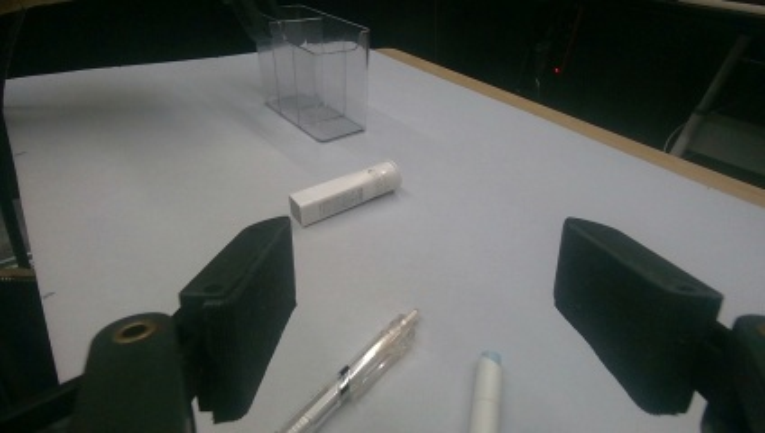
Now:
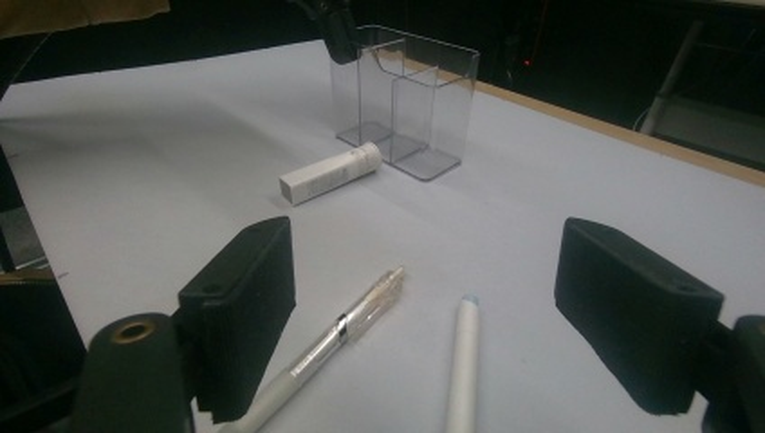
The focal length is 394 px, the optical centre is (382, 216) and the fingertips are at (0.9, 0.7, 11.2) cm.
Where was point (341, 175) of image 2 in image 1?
[357, 195]
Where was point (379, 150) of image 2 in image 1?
[397, 168]
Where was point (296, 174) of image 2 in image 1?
[308, 192]
